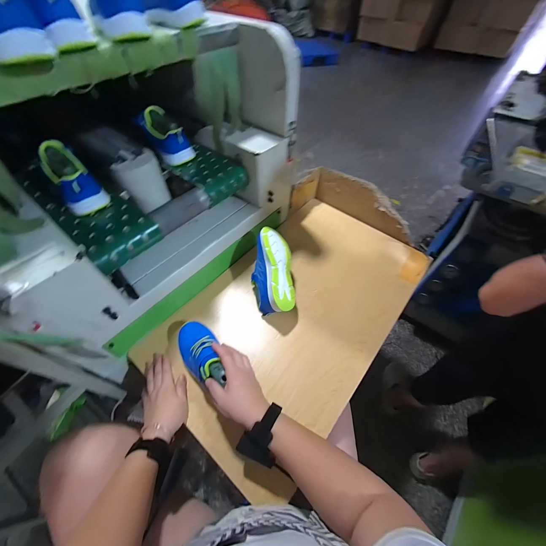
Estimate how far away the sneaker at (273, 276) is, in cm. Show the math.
Edges: (267, 226), (275, 312)
Physical span parallel to the image plane ≈ 23.6 cm
Span in pixels = sqrt((275 - 267)^2 + (312 - 226)^2) = 86 px
Focal length ≈ 240 px
Depth = focal length * physical span / span in pixels = 240 * 23.6 / 86 = 65.9 cm
